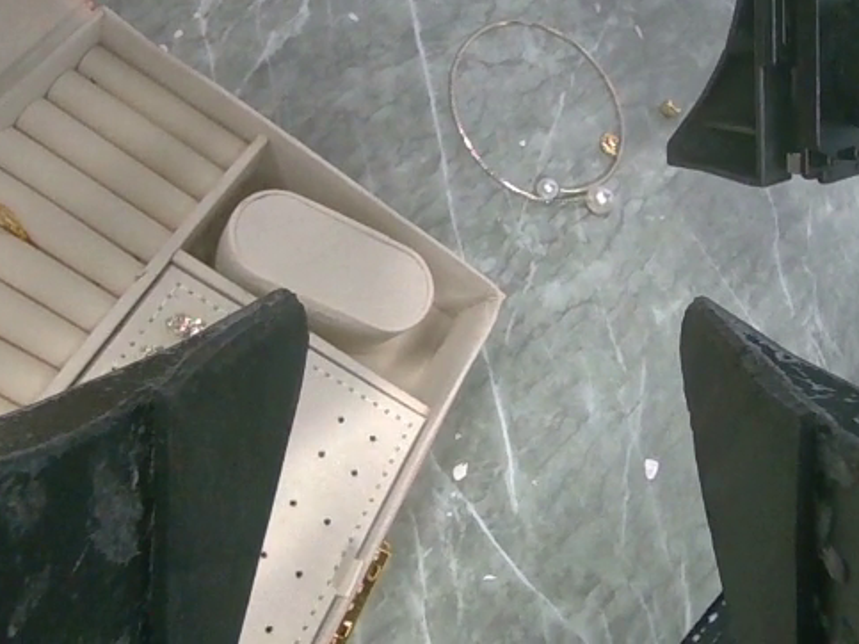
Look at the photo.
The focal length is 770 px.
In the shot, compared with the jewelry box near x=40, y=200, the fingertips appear lower.
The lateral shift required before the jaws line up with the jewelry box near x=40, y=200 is 142 mm to the left.
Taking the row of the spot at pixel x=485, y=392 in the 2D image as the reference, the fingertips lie above it.
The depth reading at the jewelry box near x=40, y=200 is 232 mm.
